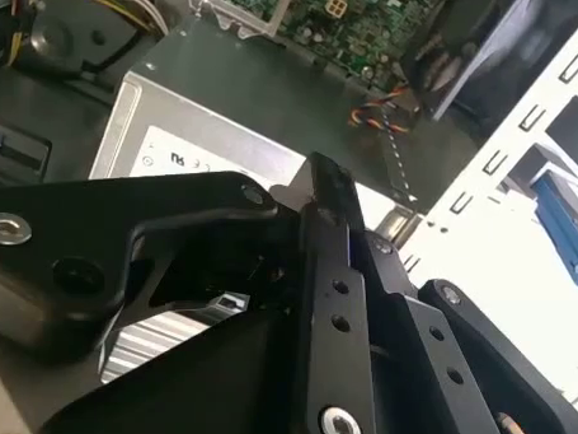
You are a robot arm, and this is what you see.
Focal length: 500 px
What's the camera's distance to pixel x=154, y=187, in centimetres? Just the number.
9.8

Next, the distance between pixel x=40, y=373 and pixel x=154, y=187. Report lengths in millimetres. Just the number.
41

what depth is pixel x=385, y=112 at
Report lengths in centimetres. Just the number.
30.4

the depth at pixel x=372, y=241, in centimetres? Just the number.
12.1

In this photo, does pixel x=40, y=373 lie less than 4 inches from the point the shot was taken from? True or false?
true

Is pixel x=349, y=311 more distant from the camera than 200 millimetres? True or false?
false

